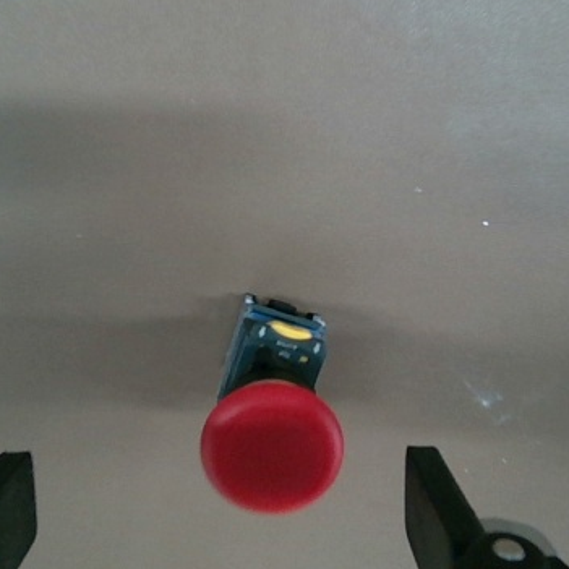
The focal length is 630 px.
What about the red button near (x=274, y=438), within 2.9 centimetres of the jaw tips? yes
